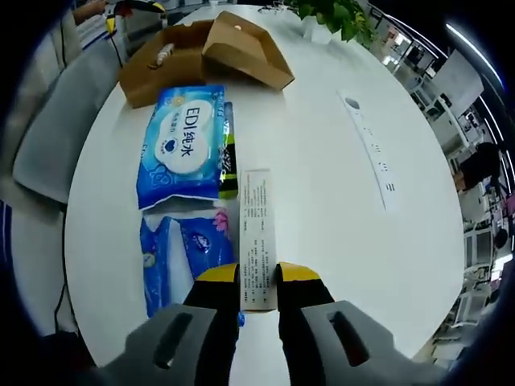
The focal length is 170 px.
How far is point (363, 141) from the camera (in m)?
0.274
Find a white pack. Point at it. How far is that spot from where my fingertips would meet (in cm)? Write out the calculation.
Where the fingertips would meet: pixel (272, 259), depth ≈ 12.8 cm
White pack: pixel (257, 233), depth ≈ 12.6 cm
Forward = object depth - fingertip depth = 12.6 - 12.8 = -0.2 cm
Right of the fingertips ≈ -1.2 cm
Down from the fingertips ≈ -2.2 cm
Distance = √(forward² + right² + down²) = √((-0.2)² + (-1.2)² + (-2.2)²) = 2.5 cm
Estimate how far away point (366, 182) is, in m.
0.240
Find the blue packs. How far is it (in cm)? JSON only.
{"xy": [183, 145], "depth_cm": 18.0}
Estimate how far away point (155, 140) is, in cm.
18.3
